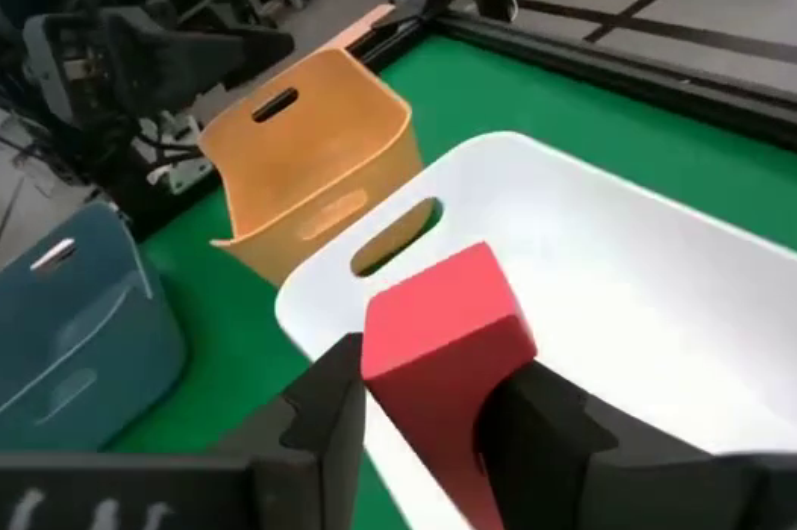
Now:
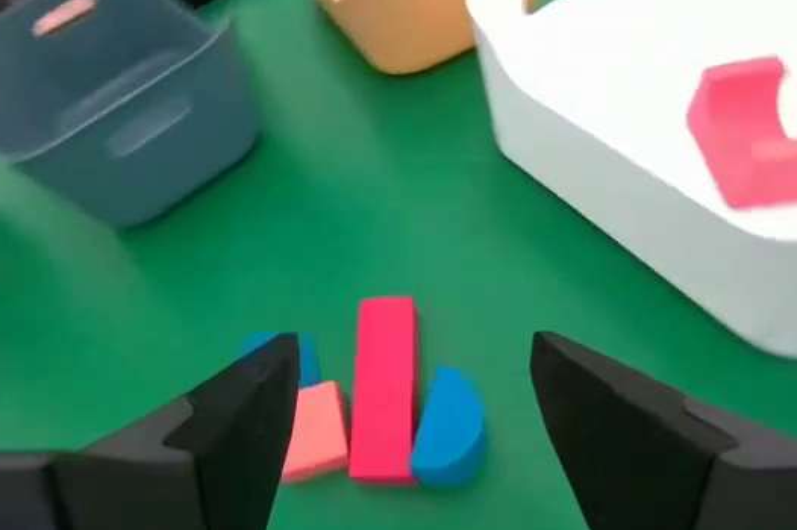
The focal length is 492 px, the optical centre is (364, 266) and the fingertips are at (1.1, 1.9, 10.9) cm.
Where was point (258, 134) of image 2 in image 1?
[187, 359]
